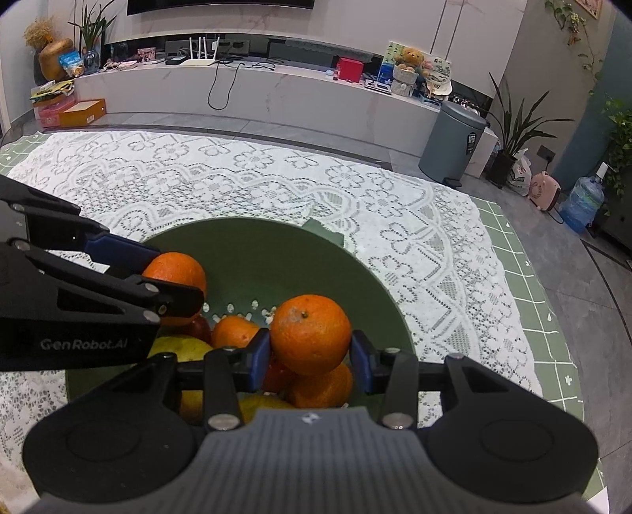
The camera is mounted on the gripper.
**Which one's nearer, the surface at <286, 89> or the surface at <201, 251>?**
the surface at <201, 251>

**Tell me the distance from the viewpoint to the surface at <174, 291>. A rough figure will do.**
14 centimetres

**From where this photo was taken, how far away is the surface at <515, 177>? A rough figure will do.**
155 centimetres

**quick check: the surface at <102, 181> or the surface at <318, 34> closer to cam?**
the surface at <102, 181>

